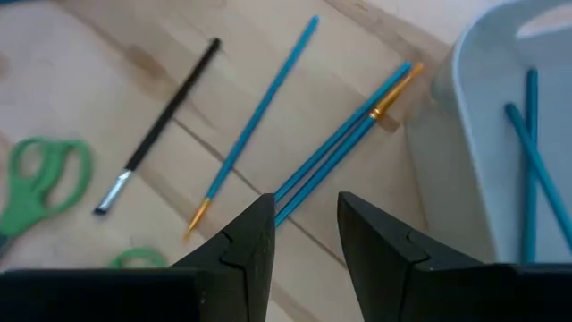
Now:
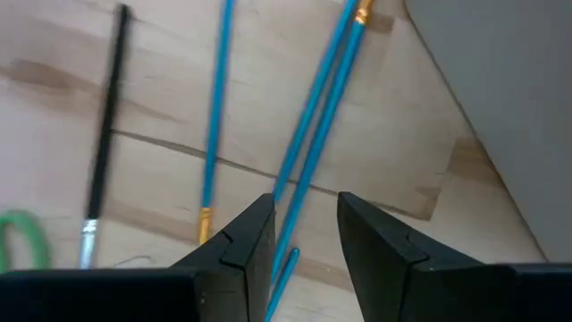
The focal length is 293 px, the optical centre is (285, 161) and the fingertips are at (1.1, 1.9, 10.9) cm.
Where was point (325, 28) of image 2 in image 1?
[346, 110]
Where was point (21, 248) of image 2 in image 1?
[72, 168]
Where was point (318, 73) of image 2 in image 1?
[330, 138]
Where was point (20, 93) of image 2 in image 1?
[125, 68]
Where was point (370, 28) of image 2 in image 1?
[379, 123]
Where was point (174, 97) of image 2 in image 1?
[222, 112]
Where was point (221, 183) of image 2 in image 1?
[226, 186]
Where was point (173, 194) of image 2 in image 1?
[190, 180]
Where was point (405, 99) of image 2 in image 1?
[380, 187]
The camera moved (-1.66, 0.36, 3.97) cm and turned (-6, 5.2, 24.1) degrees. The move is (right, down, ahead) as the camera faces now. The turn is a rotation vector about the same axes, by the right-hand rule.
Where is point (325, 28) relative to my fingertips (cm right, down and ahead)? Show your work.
Match in image 1: (346, 110)
Lens distortion: small
Corrected for the turn = (346, 110) rotated by (6, -5.2, -24.1) degrees = (288, 64)
Disparity in x = 288 − 325 = -37 px
Pixels from centre = 288 − 285 = 3 px
Depth = (focal length × move right − pixels from centre × move ahead) / disparity = (293 × (-1.66) − 3 × 3.97) / (-37) = (-486.38 − 11.91) / (-37) = -498.29 / (-37) = 13.5 cm
Right of the camera = (x − centre x) × depth / focal length = (325 − 285) × 13.5 / 293 = 1.8 cm
Down from the camera = (y − centre y) × depth / focal length = (28 − 161) × 13.5 / 293 = -6.1 cm
From the fingertips = (right, down, depth) − fingertips = (1.8, -6.1, 13.5) − (1.1, 1.9, 10.9) = (0.7, -8.0, 2.6) cm
Is that point where the fingertips would close? no
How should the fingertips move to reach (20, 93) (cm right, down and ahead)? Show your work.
Match in image 1: (125, 68)
Lens distortion: small
Corrected for the turn = (125, 68) rotated by (6, -5.2, -24.1) degrees = (50, 114)
Disparity in x = 50 − 20 = 30 px
Pixels from centre = 50 − 285 = -235 px
Depth = (focal length × move right − pixels from centre × move ahead) / disparity = (293 × (-1.66) − (-235) × 3.97) / 30 = (-486.38 − (-932.95)) / 30 = 446.57 / 30 = 14.9 cm
Right of the camera ≈ -13.7 cm
Down from the camera ≈ -3.5 cm
From the fingertips = (right, down, depth) − fingertips = (-13.7, -3.5, 14.9) − (1.1, 1.9, 10.9) = (-14.8, -5.4, 4.0) cm
Is that point where the fingertips would close? no
